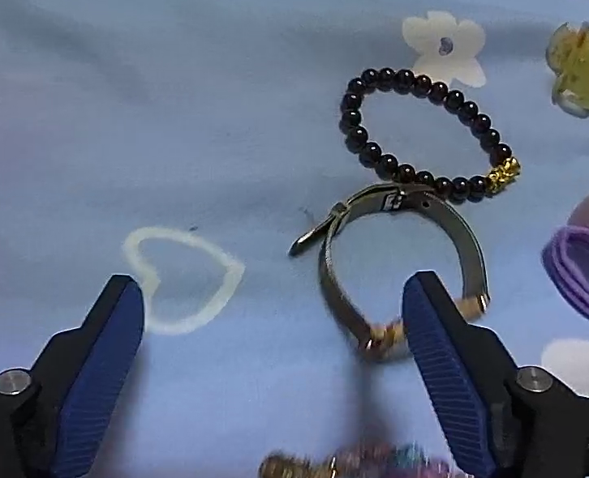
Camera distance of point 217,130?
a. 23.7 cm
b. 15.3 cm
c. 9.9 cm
b. 15.3 cm

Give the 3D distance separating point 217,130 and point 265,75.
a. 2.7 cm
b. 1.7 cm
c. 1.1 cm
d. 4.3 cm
a. 2.7 cm

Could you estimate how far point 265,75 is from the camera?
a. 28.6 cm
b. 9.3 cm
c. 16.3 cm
c. 16.3 cm

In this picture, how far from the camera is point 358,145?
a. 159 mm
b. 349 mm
a. 159 mm

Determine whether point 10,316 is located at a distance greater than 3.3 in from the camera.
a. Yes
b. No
a. Yes

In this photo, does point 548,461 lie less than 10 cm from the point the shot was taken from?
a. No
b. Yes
b. Yes

